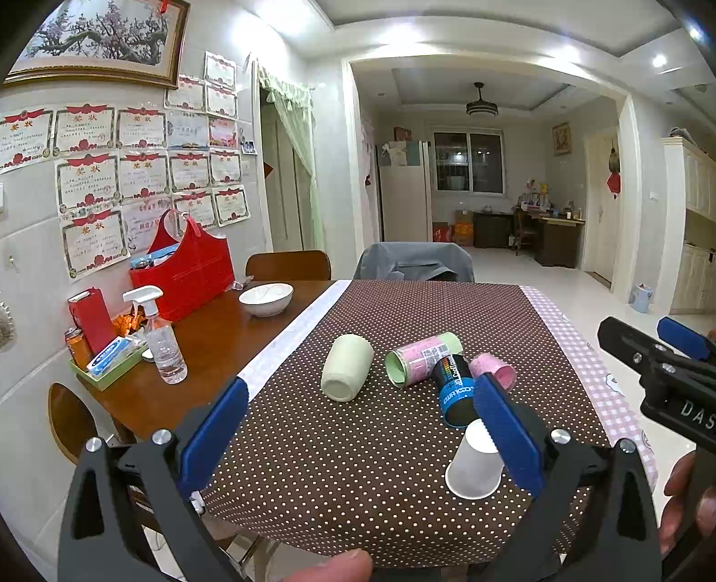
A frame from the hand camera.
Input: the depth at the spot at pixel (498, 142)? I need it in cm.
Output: About 419.1 cm
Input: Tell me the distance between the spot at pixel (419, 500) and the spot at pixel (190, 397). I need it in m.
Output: About 0.441 m
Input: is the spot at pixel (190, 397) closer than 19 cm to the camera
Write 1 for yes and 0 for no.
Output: 0
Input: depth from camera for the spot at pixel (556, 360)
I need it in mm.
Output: About 460 mm
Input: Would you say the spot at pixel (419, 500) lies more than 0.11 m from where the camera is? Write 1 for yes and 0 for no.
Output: 1
